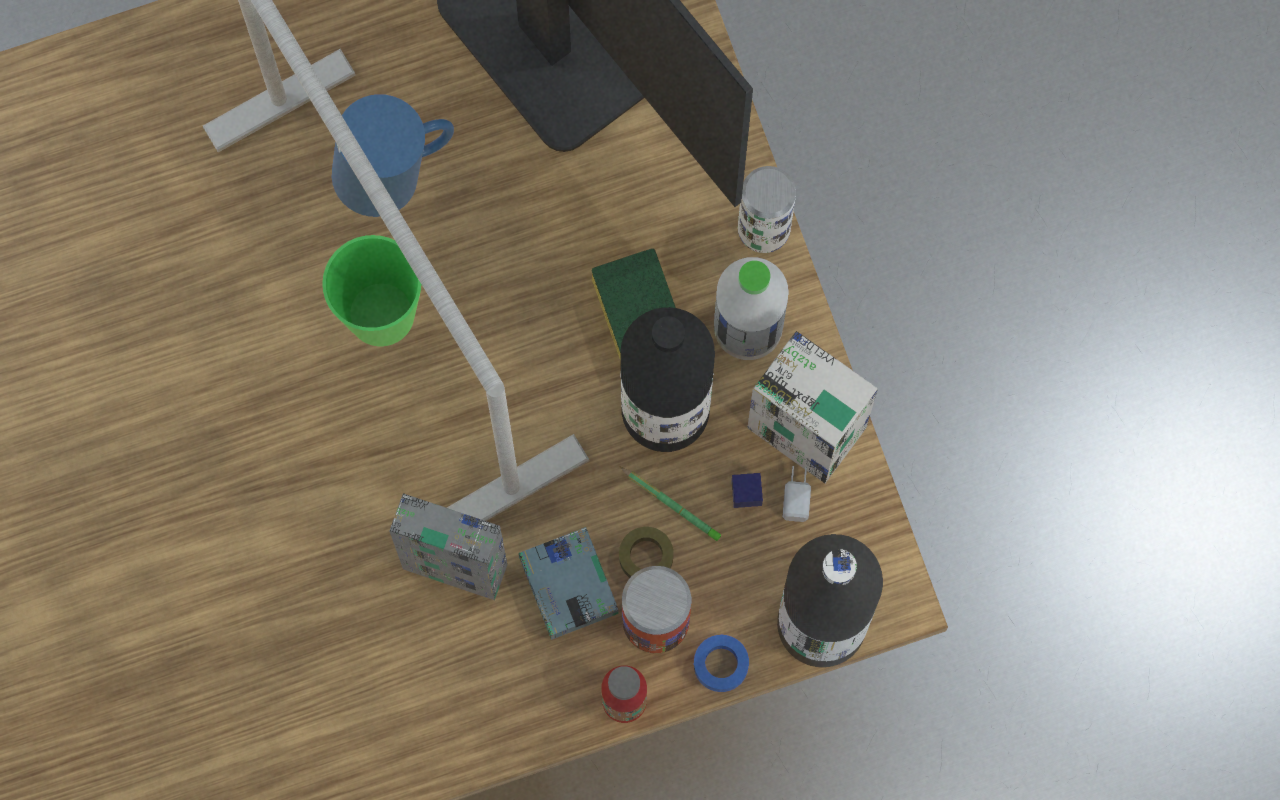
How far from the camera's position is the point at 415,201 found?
11.703 feet

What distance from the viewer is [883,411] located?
14.156 ft

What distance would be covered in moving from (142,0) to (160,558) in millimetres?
1163

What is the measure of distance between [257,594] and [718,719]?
2.977 feet

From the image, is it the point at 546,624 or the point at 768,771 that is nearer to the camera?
the point at 546,624

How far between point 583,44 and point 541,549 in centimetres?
52.6

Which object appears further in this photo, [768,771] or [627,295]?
[768,771]

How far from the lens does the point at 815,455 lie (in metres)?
3.420

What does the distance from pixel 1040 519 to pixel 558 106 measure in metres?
1.007

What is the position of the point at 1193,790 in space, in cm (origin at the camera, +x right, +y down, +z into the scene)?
(65.8, 46.4, 421.1)

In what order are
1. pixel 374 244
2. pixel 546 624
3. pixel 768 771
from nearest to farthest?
pixel 374 244 < pixel 546 624 < pixel 768 771

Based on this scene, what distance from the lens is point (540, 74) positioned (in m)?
3.587

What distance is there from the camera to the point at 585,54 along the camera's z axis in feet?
11.785

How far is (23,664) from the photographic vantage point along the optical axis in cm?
346.0

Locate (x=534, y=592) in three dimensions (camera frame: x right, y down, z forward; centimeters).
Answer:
(-10.3, 18.8, 345.0)

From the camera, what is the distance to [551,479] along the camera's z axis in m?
3.491

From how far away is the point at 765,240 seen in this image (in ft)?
11.500
